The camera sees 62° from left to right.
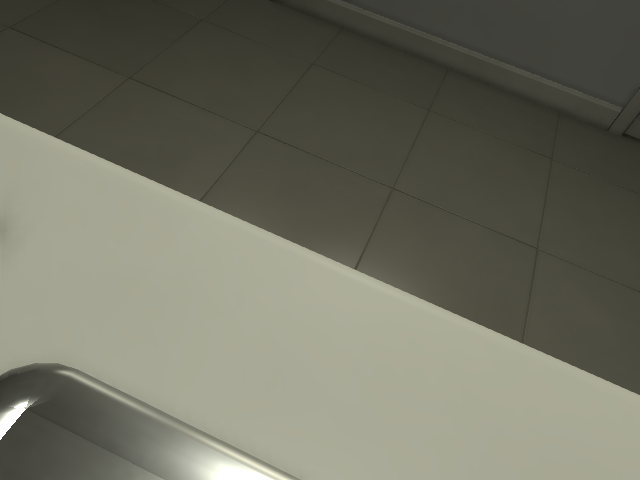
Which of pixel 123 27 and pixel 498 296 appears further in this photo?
pixel 123 27

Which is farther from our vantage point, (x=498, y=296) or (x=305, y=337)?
(x=498, y=296)

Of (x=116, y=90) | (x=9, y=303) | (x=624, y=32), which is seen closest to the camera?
(x=9, y=303)

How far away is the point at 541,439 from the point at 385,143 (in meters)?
1.580

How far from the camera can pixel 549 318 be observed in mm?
1386

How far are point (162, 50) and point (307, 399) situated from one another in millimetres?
1853

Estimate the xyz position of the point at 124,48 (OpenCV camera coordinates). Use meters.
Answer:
(-0.655, -0.642, 1.782)

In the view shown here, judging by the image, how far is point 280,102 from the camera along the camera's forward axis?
1.753 meters

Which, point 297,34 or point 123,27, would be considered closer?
point 123,27

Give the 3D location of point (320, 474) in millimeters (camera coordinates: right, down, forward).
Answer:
(0, 74, 168)

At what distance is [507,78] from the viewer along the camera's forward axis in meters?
2.010

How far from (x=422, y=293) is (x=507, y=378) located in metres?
1.178

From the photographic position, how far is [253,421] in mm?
175

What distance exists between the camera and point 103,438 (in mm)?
161

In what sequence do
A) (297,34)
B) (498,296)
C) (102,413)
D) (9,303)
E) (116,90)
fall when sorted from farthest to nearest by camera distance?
(297,34) → (116,90) → (498,296) → (9,303) → (102,413)

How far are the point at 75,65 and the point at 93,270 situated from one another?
172.6 centimetres

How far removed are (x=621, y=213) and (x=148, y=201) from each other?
5.966 feet

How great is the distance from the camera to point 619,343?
1376 millimetres

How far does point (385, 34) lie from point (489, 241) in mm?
1002

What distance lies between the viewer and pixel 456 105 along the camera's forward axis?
1.929 m

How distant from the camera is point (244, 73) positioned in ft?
5.958

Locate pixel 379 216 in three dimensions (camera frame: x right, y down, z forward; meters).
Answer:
(0.169, -0.067, 1.509)

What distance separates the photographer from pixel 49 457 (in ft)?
0.509
